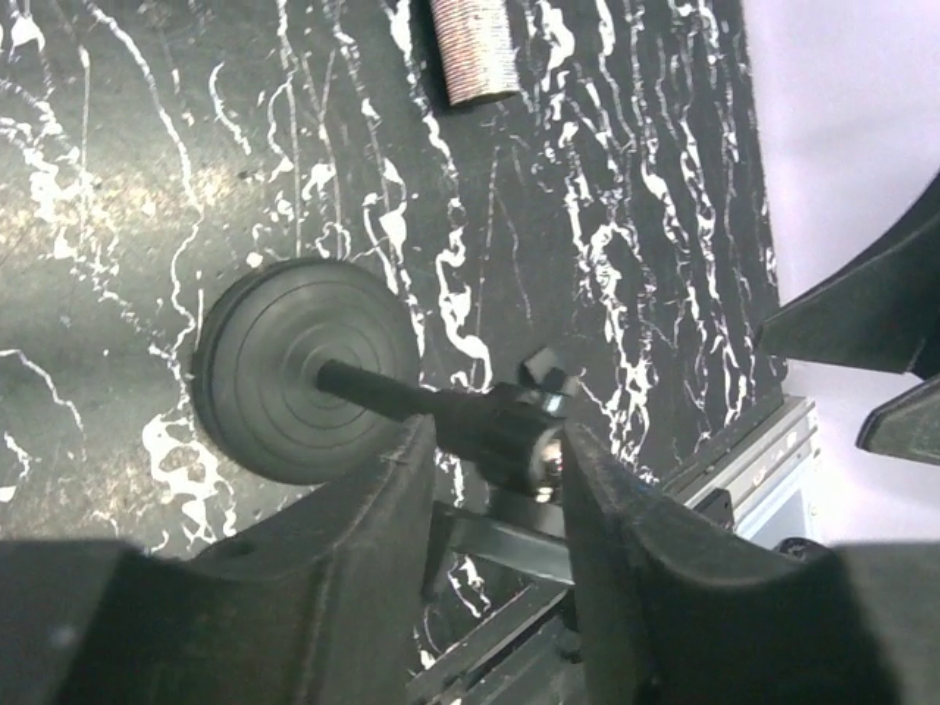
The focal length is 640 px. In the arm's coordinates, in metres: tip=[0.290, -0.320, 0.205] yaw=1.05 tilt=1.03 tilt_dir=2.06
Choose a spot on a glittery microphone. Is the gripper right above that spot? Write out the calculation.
Glittery microphone: pixel (470, 81)
Where the gripper would land: (223, 375)
Offset right in the picture ≈ 0.124 m
Offset up in the picture ≈ 0.155 m
Picture right, in the arm's axes = (cos(yaw), sin(yaw)) = (cos(1.05), sin(1.05)) = (0.498, 0.867)
Picture up, in the arm's axes = (-sin(yaw), cos(yaw)) = (-0.867, 0.498)
Move = offset right × picture right + offset up × picture up = 0.124 × (0.498, 0.867) + 0.155 × (-0.867, 0.498) = (-0.073, 0.185) m
New position = tip + move = (0.290, -0.320) + (-0.073, 0.185) = (0.217, -0.135) m
Distance to move = √((-0.073)² + 0.185²) = 0.199 m
Lined up (within 0.02 m)? 0.199 ≥ 0.02, so no
